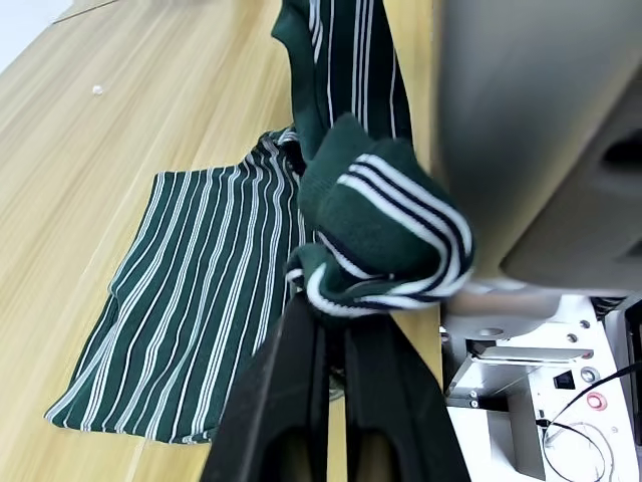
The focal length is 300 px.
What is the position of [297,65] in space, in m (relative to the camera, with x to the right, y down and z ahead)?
(-0.013, -0.092, 0.143)

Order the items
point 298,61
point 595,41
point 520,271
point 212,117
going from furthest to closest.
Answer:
point 212,117
point 298,61
point 520,271
point 595,41

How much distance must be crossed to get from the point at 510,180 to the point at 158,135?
0.49 metres

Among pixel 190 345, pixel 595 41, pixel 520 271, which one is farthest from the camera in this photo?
pixel 190 345

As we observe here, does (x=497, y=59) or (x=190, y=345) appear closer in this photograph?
(x=497, y=59)

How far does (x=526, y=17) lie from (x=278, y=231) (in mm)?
261

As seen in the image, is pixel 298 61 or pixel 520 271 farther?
pixel 298 61

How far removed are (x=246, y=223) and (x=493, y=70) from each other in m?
0.28

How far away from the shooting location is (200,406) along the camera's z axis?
23.8 cm

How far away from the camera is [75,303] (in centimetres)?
31.9

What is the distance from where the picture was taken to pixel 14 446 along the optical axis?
25.7 centimetres

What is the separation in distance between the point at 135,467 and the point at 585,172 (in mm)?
313

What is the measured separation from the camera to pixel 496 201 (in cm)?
9.0

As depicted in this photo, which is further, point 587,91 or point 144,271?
point 144,271

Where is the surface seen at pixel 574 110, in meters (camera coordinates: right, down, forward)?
(0.054, -0.032, 0.065)

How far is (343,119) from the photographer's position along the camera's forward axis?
10.0 cm

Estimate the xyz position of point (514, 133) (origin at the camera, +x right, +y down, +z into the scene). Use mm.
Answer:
(49, -33, 79)

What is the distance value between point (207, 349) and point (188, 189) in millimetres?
208

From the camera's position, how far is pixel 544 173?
0.07 m

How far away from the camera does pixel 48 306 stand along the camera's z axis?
1.069ft

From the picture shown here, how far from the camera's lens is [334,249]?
7.3 cm

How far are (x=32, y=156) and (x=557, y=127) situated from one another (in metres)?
0.69

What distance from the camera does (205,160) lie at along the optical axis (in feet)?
1.30
